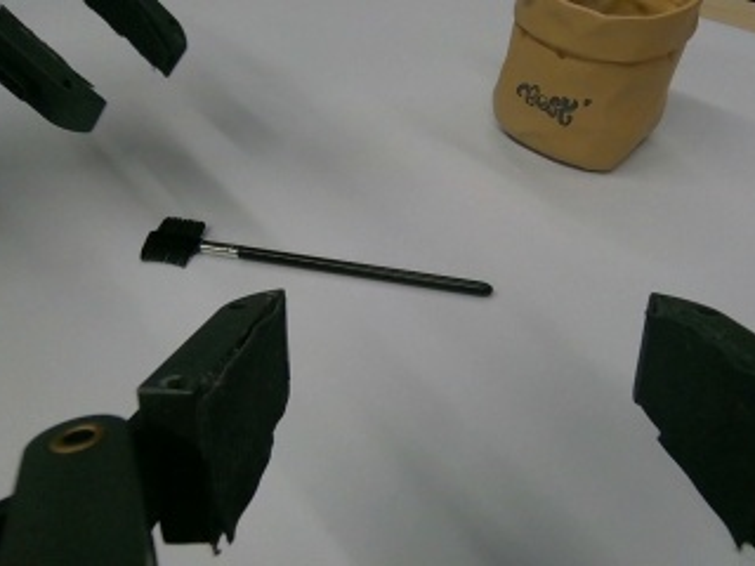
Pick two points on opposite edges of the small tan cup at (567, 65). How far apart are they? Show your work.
Actual size ≈ 7.3 cm
Endpoints: (509, 51), (667, 91)
Size in the image = √((667 − 509)² + (91 − 51)²) = 163 px
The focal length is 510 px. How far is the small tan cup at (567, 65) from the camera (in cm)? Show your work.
Distance = focal length × actual size ÷ size in the image = 510 × 7.3 ÷ 163 = 22.8 cm
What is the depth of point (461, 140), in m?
0.276
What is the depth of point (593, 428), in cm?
17.1
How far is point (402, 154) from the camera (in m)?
0.272
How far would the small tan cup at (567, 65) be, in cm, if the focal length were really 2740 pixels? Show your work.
Distance = focal length × actual size ÷ size in the image = 2740 × 7.3 ÷ 163 = 122.7 cm
